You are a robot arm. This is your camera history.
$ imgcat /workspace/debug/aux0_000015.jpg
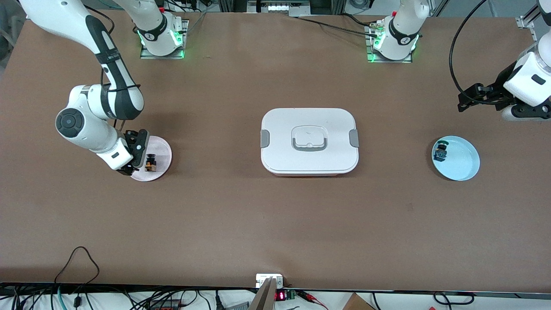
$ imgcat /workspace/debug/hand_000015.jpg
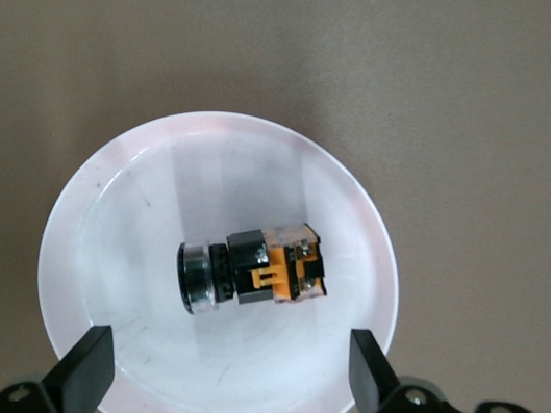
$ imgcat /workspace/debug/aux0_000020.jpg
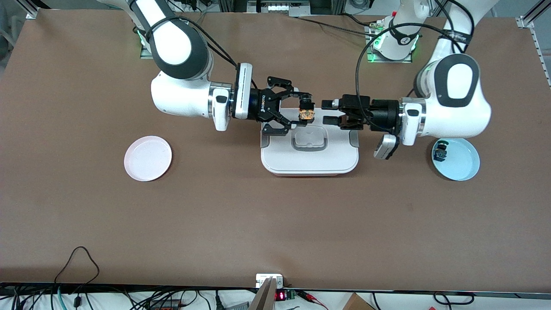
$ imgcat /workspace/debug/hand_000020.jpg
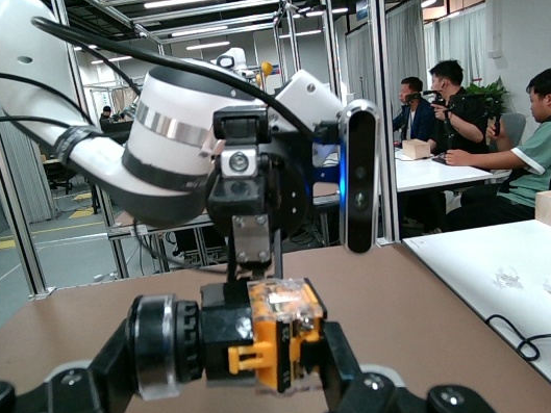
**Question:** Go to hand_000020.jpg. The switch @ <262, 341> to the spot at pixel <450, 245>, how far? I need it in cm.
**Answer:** approx. 121.9 centimeters

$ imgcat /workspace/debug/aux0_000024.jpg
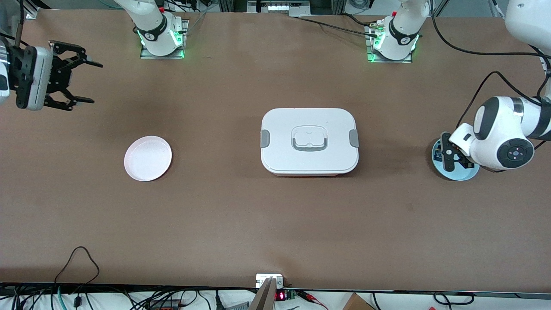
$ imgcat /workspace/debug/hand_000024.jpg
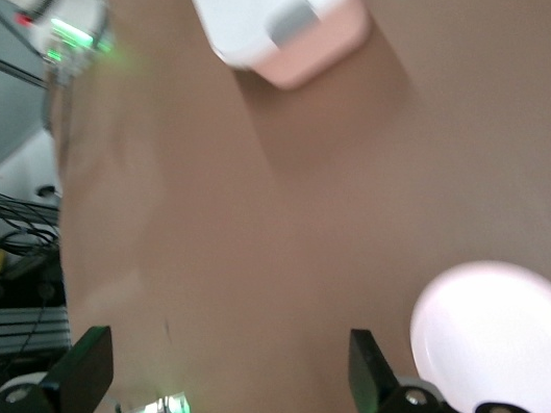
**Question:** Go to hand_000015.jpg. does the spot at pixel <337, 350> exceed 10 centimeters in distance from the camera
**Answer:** yes

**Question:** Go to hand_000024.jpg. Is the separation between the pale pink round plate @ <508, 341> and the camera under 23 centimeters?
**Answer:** no

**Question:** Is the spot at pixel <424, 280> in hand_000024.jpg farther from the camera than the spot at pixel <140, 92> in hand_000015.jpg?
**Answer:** yes

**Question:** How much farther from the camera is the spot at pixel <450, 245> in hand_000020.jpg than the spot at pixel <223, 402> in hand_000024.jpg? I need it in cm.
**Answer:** 59.0 centimeters

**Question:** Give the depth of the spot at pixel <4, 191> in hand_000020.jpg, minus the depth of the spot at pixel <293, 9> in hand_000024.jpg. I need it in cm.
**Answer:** 64.5 centimeters

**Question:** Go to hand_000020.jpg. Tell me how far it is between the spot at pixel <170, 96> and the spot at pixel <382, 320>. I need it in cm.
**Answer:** approx. 75.4 centimeters

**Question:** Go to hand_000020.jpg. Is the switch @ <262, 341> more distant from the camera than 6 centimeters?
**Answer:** yes

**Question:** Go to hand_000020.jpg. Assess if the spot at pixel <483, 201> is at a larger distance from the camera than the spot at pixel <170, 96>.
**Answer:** yes

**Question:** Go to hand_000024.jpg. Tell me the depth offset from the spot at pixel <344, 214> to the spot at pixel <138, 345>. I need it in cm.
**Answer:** approx. 14.3 centimeters

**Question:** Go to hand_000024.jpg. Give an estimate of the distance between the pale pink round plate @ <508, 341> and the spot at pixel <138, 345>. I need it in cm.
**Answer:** approx. 60.1 centimeters

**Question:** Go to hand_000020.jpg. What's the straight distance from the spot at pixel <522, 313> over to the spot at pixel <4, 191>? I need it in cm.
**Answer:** approx. 139.5 centimeters

